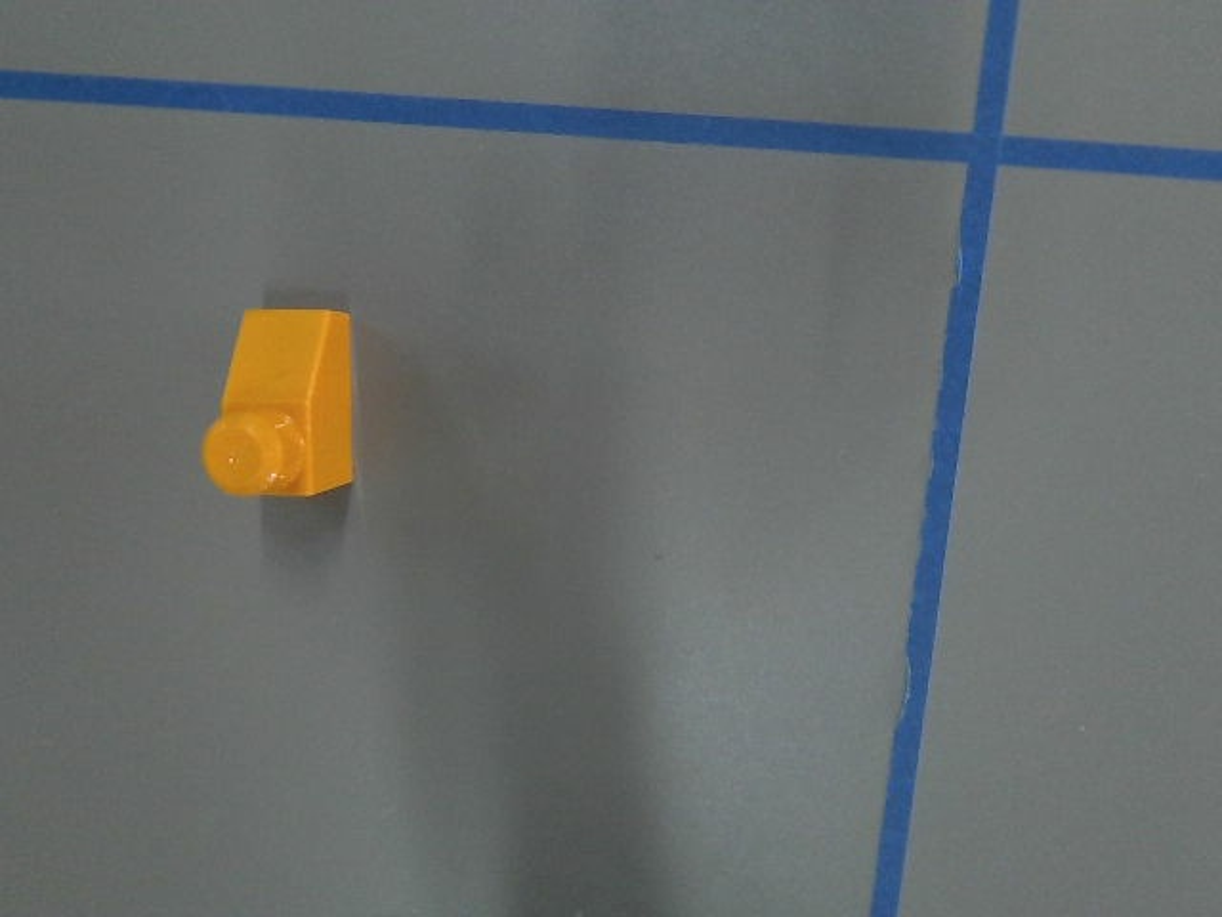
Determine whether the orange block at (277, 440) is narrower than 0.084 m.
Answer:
Yes.
